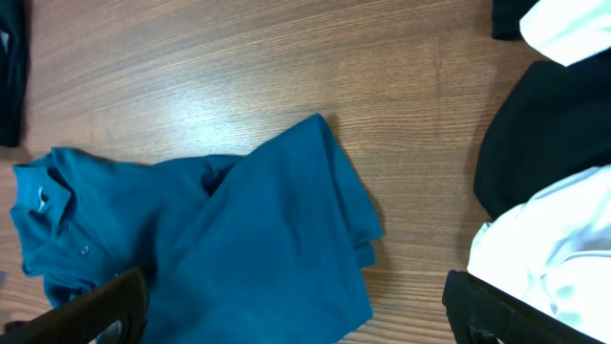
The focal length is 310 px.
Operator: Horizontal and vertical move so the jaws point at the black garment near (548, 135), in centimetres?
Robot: Right 18.1cm, up 0.1cm
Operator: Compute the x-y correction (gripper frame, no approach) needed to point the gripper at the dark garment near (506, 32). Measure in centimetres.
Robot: Right 16.3cm, up 7.1cm
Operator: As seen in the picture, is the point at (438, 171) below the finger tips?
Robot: No
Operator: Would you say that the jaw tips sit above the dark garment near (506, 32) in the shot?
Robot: No
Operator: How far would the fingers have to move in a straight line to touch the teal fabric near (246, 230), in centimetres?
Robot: 24.4cm
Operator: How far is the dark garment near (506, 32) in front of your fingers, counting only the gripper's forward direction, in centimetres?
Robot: 20.1cm
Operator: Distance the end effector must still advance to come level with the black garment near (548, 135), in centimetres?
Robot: 14.7cm
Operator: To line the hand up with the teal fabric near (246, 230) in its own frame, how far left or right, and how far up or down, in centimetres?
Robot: Left 6.1cm, down 12.4cm
